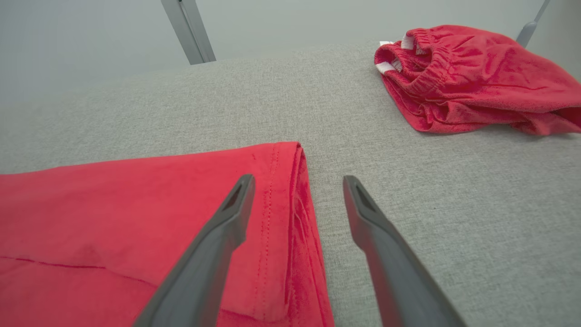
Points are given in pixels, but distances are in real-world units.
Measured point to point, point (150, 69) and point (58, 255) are 63 centimeters apart.
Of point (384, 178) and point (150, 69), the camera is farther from point (150, 69).
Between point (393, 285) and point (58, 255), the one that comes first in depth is point (393, 285).
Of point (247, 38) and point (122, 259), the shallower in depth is point (122, 259).
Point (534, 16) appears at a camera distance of 61 centimeters.
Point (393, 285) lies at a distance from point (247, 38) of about 67 centimeters.
